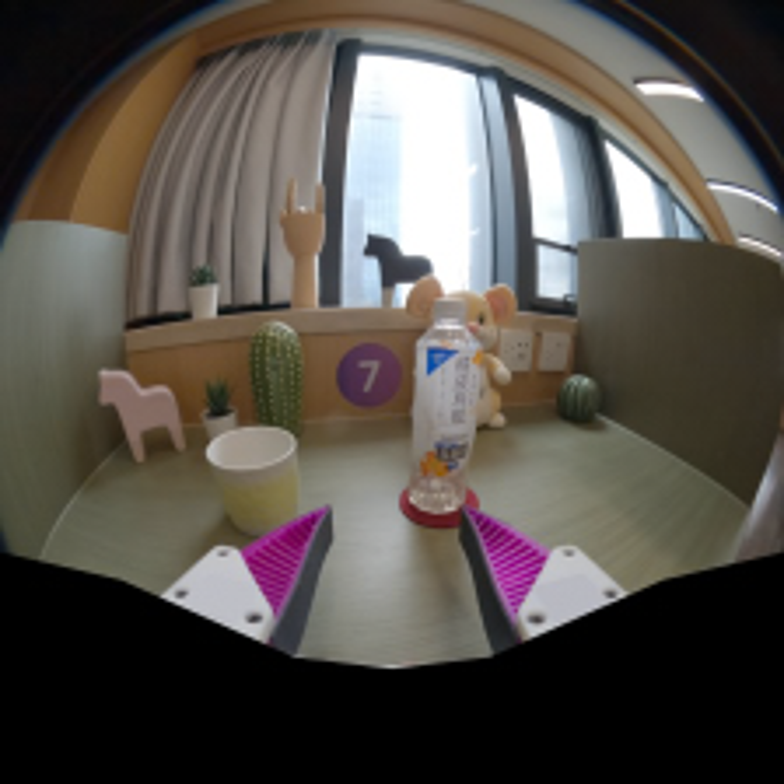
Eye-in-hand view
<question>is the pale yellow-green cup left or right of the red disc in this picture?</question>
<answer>left</answer>
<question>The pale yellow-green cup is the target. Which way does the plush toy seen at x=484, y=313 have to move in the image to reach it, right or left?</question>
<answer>left</answer>
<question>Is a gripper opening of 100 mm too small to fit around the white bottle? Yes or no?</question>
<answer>no</answer>
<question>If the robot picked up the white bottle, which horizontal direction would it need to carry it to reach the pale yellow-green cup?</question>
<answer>left</answer>
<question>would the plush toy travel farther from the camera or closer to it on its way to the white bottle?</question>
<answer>closer</answer>
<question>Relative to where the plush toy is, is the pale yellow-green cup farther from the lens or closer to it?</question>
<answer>closer</answer>
